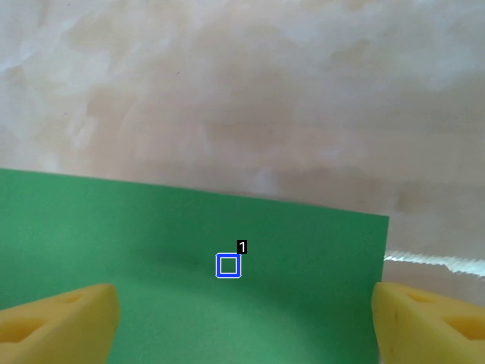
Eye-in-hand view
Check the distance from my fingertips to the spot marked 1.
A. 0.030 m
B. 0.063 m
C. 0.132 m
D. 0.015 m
D

